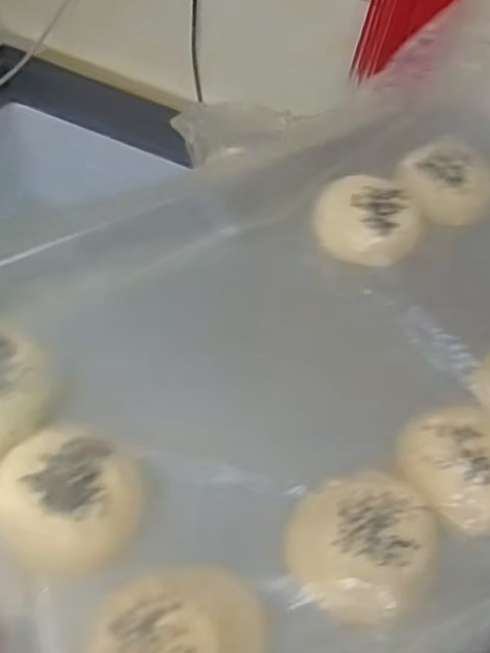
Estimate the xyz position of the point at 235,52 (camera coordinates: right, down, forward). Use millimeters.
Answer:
(-17, -478, 1194)

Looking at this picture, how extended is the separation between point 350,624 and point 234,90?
3.356 ft

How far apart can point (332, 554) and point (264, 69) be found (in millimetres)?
988

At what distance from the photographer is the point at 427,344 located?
51.9 cm

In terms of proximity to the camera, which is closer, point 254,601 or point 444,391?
point 254,601

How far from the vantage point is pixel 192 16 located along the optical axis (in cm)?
115.0

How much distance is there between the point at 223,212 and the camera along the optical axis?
22.69 inches

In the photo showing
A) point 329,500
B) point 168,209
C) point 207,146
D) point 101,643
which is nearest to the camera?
point 101,643

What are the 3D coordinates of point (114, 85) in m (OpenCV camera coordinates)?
(-0.221, -0.409, 1.169)

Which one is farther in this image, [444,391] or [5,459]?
[444,391]

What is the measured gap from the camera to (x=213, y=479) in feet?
1.46

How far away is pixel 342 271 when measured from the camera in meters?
0.56

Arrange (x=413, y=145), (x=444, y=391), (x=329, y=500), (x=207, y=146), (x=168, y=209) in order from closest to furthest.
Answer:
(x=329, y=500), (x=444, y=391), (x=168, y=209), (x=413, y=145), (x=207, y=146)

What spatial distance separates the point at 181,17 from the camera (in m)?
1.14

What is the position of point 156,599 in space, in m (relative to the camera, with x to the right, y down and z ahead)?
(-0.049, 0.151, 0.382)

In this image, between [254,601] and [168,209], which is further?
[168,209]

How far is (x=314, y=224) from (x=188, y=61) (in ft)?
2.41

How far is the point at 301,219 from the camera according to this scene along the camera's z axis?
58.2cm

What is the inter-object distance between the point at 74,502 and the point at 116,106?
0.92m

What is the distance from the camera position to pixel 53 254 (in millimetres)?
509

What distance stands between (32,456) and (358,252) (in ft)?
0.98

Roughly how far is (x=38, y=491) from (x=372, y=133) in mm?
444

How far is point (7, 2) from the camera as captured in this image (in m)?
1.23
